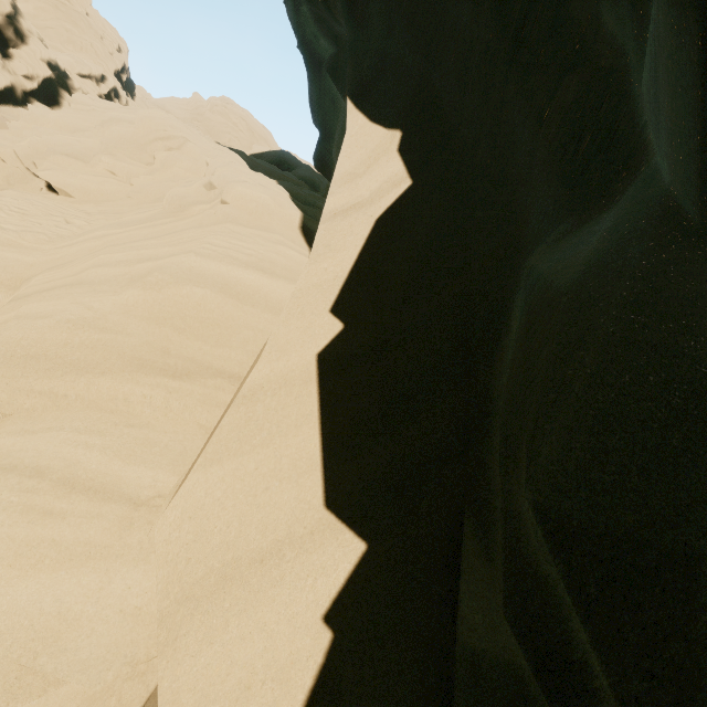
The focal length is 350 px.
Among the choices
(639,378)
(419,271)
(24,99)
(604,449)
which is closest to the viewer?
(604,449)

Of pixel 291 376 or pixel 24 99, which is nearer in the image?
pixel 291 376

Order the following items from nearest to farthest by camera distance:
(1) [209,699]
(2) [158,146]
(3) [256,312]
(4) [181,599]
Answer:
(1) [209,699] → (4) [181,599] → (3) [256,312] → (2) [158,146]

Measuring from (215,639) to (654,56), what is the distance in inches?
153

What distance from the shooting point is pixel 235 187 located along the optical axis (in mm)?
8250

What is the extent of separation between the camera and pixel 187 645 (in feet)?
7.65

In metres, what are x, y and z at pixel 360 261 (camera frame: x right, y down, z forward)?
(0.07, -0.96, 3.68)

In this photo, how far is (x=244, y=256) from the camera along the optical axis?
654 cm

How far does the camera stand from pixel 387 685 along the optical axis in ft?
6.57

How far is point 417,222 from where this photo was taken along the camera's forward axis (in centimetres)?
366

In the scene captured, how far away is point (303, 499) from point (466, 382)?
59.2 inches

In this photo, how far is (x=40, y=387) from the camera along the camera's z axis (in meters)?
3.86

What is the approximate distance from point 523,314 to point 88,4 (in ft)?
271

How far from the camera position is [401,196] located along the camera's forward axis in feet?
12.8

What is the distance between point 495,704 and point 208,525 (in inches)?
79.7

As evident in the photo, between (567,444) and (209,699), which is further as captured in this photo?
(209,699)

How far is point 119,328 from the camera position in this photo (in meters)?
4.56

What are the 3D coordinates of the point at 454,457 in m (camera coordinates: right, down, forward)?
(0.71, 0.73, 2.48)

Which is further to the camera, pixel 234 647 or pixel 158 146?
pixel 158 146

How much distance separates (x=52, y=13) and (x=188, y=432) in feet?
236

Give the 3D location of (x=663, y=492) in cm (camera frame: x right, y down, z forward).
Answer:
(80, 36, 91)

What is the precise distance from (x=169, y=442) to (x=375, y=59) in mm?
5755

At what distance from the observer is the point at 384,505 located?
2.48 metres
